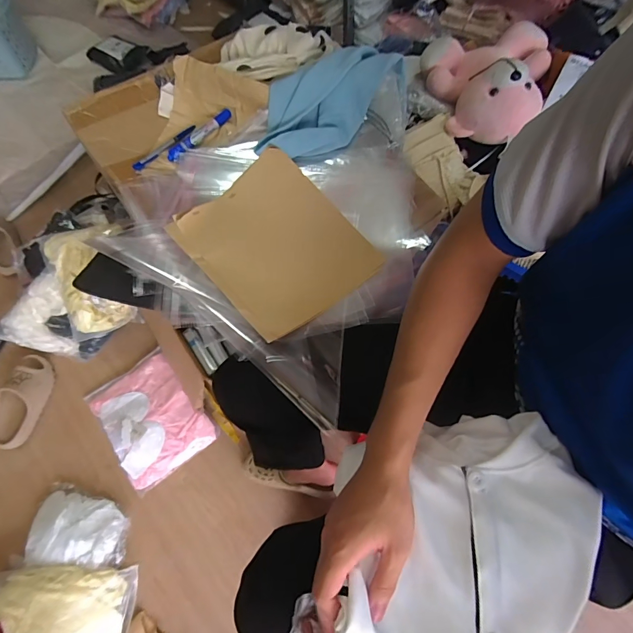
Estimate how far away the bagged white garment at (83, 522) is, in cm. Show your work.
Edge pixels: (30, 527), (129, 527)
Actual span: about 24.1 cm
Span in the image = 129 - 30 = 99 px
Focal length: about 380 px
Depth = focal length * actual span / span in the image = 380 * 24.1 / 99 = 92.5 cm
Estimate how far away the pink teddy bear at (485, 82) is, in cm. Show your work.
Edge pixels: (420, 63), (551, 63)
Actual span: about 25.6 cm
Span in the image = 551 - 420 = 131 px
Depth = focal length * actual span / span in the image = 380 * 25.6 / 131 = 74.3 cm
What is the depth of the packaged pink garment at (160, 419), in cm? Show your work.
Edge pixels: (119, 376), (181, 466)
Actual span: about 29.8 cm
Span in the image = sqrt((181 - 119)^2 + (466 - 376)^2) = 109 px
Depth = focal length * actual span / span in the image = 380 * 29.8 / 109 = 103.9 cm
